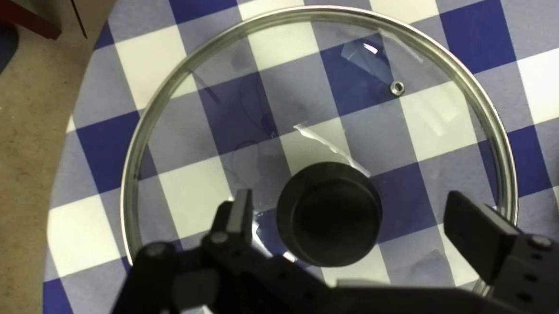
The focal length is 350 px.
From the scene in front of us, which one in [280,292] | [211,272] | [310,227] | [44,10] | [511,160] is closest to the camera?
[280,292]

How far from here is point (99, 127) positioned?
0.734ft

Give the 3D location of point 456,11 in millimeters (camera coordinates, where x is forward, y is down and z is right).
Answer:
(223, -92, 112)

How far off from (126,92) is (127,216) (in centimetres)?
7.8

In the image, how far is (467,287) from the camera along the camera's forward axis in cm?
22.9

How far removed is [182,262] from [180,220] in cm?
12.4

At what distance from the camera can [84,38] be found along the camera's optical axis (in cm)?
92.6

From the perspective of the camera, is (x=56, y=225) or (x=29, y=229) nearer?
(x=56, y=225)

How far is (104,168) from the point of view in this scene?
0.225 metres

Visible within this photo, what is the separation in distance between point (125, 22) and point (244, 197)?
15.0 cm

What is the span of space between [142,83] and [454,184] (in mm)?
210

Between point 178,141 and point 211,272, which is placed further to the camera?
point 178,141

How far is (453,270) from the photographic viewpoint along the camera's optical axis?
228mm

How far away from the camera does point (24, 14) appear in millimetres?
807

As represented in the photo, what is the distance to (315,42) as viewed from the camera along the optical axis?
220 millimetres

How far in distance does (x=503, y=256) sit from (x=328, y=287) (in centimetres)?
7.5

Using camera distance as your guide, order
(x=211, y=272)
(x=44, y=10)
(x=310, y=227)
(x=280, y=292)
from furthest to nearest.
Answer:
(x=44, y=10) → (x=310, y=227) → (x=211, y=272) → (x=280, y=292)

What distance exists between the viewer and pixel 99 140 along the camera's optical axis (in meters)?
0.224

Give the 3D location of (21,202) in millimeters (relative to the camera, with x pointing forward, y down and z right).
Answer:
(954, 123, -698)

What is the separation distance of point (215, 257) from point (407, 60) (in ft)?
0.583

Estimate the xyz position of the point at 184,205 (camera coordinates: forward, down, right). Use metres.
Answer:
(0.225, 0.031, -0.061)

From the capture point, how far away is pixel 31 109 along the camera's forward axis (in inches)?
36.75
